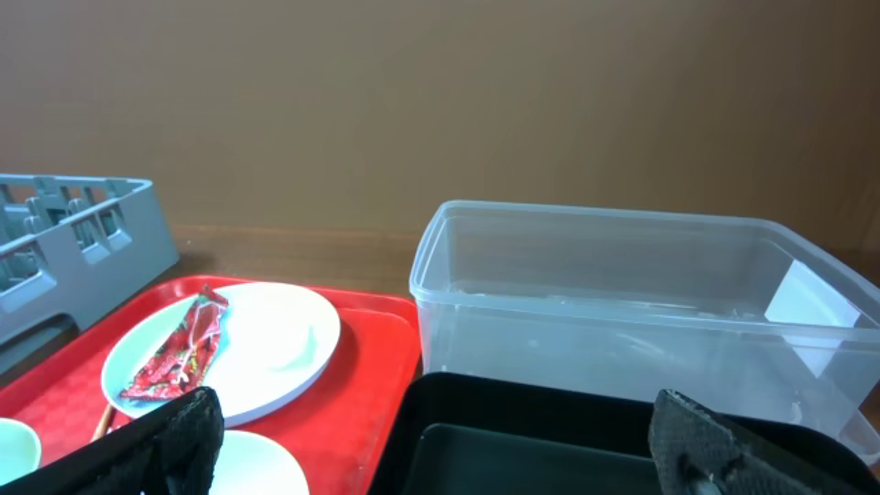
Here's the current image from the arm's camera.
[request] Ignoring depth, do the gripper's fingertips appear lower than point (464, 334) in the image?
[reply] yes
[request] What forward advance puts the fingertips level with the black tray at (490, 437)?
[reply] approximately 15.7 centimeters
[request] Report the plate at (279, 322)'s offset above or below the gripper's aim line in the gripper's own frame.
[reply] down by 17.0 centimeters
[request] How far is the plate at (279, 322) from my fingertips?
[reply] approximately 36.3 centimeters
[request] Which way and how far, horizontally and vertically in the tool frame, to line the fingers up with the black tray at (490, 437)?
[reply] right by 3.7 centimeters / down by 18.1 centimeters
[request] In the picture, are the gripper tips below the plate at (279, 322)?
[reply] yes
